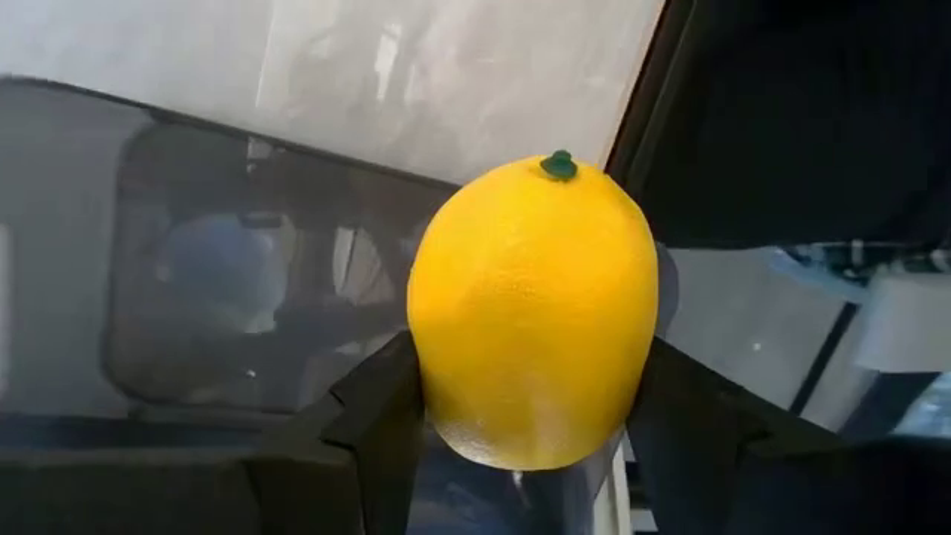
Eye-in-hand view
Does the yellow fruit seen at (532, 294) stretch wider than 3.3 inches? (Y/N)
N.
From this vantage point, how far off is the yellow fruit seen at (532, 294) in inches?
3.2 inches.
